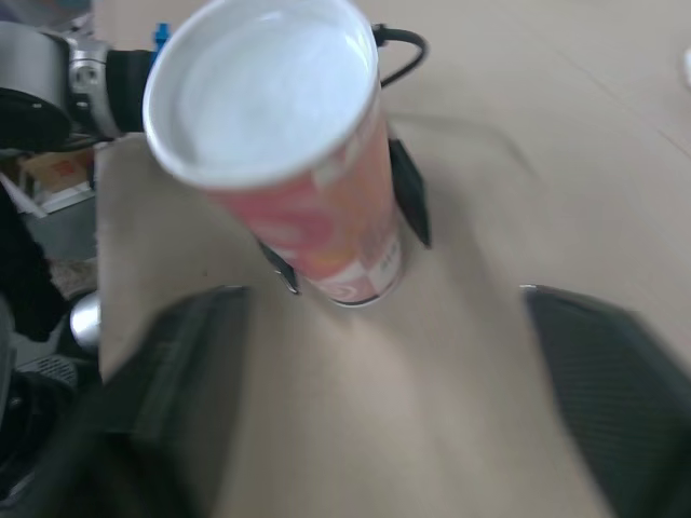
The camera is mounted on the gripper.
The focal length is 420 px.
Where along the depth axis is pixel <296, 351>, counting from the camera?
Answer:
I'd estimate 23.6 centimeters.
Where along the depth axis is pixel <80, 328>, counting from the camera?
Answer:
I'd estimate 42.0 centimeters.
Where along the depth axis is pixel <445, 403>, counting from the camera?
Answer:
I'd estimate 21.1 centimeters.
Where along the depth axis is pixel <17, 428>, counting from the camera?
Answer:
I'd estimate 32.8 centimeters.
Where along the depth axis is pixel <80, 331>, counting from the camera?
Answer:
I'd estimate 41.9 centimeters.
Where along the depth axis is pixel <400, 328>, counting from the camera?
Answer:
I'd estimate 23.7 centimeters.
